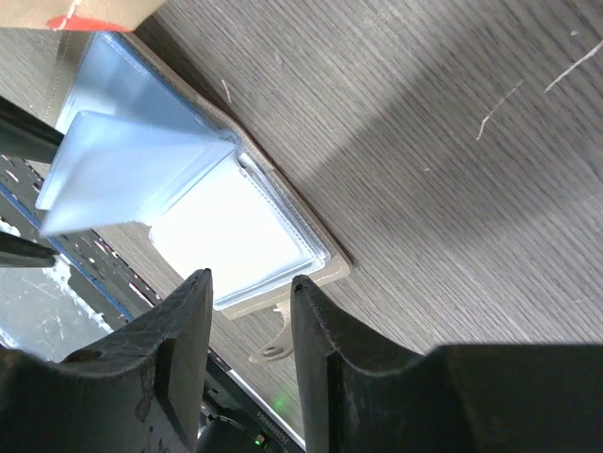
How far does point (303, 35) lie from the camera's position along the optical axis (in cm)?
13.8

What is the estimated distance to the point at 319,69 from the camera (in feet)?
0.467

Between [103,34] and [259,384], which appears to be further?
[259,384]

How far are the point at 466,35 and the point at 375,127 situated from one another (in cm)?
3.9

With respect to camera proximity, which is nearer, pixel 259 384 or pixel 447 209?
pixel 447 209

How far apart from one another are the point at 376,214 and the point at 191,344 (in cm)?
9.5

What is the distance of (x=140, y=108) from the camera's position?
16.8cm

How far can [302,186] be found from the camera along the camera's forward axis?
17.5 centimetres

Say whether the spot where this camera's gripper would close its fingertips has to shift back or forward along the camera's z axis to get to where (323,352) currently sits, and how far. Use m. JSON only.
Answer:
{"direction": "back", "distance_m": 0.071}

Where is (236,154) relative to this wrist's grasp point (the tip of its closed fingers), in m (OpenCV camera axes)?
(-0.009, -0.051, 0.024)

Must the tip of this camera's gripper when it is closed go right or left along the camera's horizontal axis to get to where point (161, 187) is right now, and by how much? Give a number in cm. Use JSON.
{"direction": "left", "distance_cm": 4.5}

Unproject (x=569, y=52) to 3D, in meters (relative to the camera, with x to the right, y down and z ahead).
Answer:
(0.068, -0.044, 0.112)

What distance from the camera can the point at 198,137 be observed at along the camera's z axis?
16.3cm

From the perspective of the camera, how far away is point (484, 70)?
4.80 inches

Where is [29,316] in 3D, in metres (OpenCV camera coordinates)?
(-0.337, 0.112, 0.469)

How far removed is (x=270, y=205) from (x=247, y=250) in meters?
0.033

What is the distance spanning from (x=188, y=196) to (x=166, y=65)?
0.061m

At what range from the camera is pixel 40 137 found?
147 millimetres

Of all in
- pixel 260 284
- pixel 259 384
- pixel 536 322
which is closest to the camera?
pixel 536 322

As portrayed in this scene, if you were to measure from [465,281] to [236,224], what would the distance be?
0.328ft

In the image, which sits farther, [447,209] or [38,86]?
[38,86]

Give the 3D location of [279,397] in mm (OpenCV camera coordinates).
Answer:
(-16, 124, 292)

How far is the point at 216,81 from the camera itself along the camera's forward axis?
16.3 cm

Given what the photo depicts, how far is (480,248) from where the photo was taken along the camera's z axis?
154mm

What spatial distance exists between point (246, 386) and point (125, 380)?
0.280 m

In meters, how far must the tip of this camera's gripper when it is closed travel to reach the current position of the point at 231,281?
0.074

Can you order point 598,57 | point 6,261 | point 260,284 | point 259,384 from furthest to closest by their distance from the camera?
point 259,384, point 260,284, point 6,261, point 598,57
